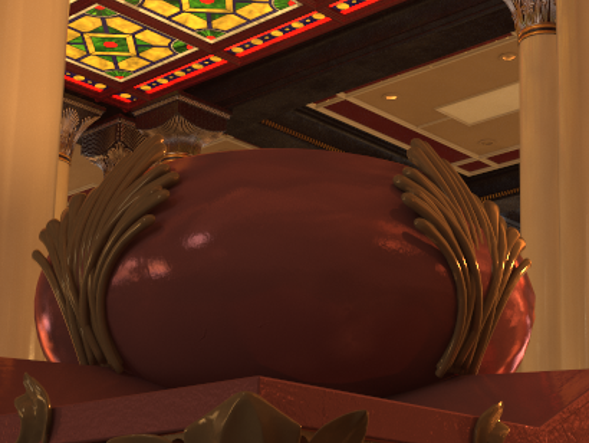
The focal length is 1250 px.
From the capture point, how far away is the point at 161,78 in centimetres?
1190

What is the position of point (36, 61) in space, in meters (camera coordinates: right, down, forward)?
(-0.89, -0.55, 4.47)

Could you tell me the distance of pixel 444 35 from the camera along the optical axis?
33.6 feet

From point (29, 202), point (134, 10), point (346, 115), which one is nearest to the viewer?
point (29, 202)

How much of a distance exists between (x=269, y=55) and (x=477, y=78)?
198 centimetres

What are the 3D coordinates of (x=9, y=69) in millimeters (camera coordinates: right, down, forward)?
(-978, -511, 4423)

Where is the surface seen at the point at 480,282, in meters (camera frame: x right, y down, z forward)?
(0.10, 0.03, 0.64)

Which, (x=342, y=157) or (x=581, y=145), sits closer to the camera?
(x=342, y=157)

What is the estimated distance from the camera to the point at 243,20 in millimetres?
10739

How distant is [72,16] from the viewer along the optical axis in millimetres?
10759

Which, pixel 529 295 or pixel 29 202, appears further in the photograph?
pixel 29 202

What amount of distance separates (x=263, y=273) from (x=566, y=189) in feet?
22.9

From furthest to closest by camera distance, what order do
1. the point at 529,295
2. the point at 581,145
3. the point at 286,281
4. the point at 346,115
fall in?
the point at 346,115, the point at 581,145, the point at 529,295, the point at 286,281

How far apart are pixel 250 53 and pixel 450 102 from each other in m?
2.17

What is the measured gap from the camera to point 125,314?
64 cm

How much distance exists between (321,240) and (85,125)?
1137 centimetres

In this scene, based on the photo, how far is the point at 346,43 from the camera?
1081 cm

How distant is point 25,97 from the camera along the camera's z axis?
4.41 m

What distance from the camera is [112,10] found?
10.6 m

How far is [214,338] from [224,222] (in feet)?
0.19

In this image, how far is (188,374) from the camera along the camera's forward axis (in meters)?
0.64

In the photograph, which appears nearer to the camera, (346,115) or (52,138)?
(52,138)

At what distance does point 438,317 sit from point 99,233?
0.18 metres
